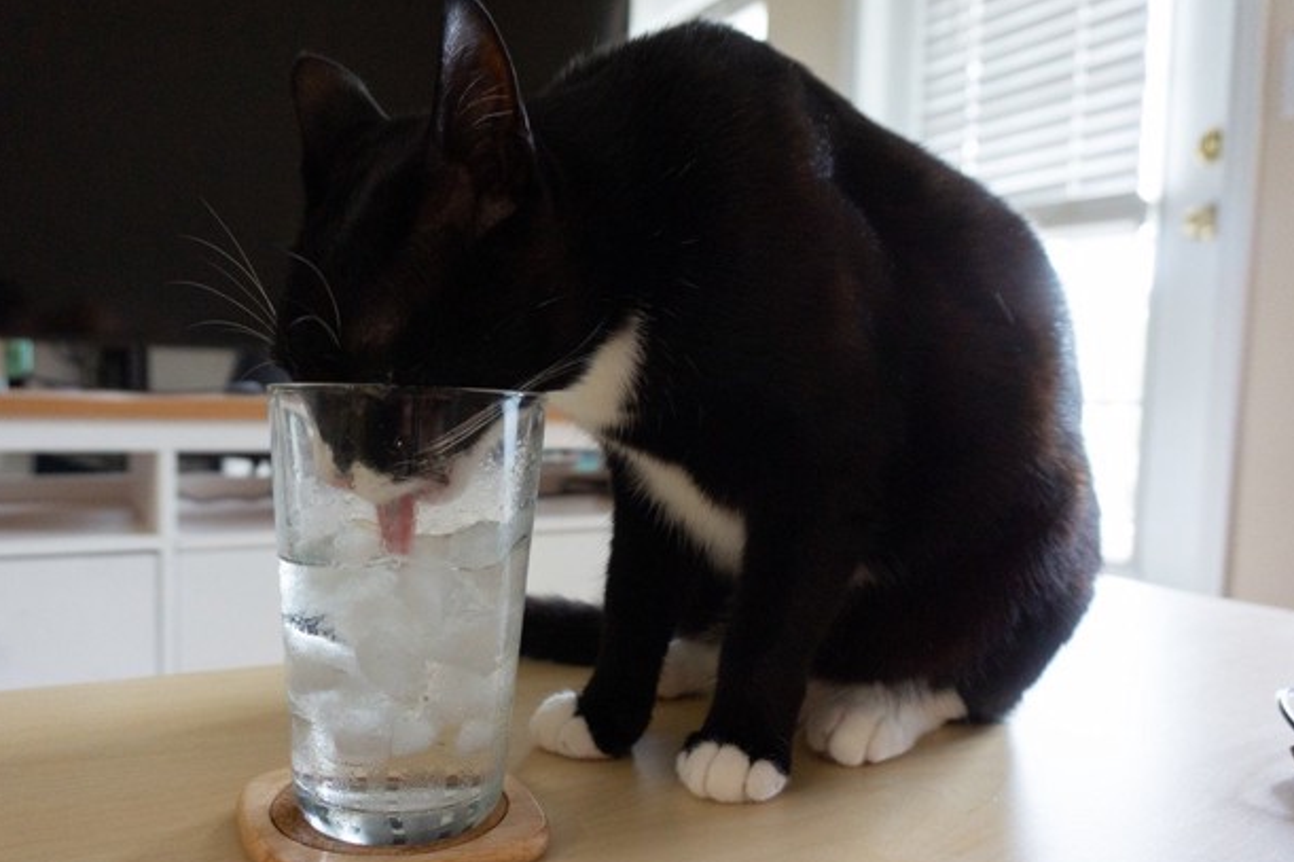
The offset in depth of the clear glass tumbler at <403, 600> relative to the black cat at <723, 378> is -10 centimetres.
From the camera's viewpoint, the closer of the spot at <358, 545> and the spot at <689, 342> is the spot at <358, 545>.
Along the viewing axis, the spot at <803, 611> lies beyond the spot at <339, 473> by 11 centimetres.
